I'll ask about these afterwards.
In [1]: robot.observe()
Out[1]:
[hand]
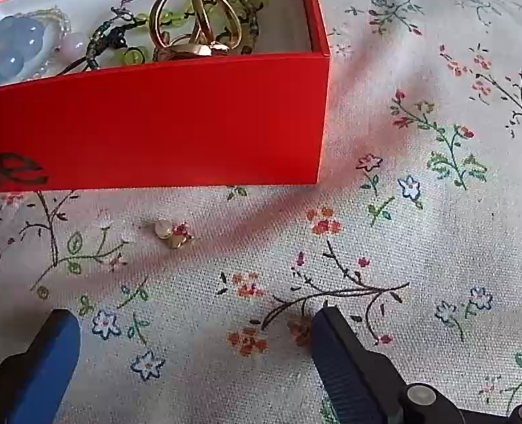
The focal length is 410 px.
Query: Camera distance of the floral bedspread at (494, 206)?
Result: 14.1 cm
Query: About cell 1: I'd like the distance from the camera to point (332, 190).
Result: 14.3 cm
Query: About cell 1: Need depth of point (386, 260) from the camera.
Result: 13.2 cm
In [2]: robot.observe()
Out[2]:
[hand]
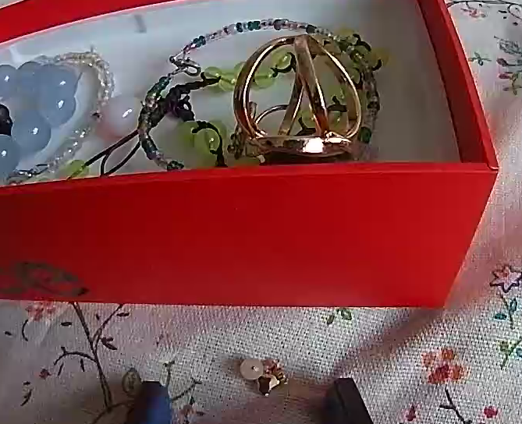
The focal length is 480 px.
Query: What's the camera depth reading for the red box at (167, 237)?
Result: 10.2 cm
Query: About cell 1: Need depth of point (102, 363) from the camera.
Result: 11.4 cm
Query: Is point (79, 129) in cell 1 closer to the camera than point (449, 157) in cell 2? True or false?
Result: false
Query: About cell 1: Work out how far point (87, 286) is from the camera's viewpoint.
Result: 12.6 cm
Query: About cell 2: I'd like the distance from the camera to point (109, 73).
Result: 14.2 cm
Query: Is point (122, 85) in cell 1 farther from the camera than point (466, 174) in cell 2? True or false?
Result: true
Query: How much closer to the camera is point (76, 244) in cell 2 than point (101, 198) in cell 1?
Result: 3.5 cm
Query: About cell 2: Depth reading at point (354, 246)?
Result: 9.9 cm
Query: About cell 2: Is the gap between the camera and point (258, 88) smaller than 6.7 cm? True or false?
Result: false
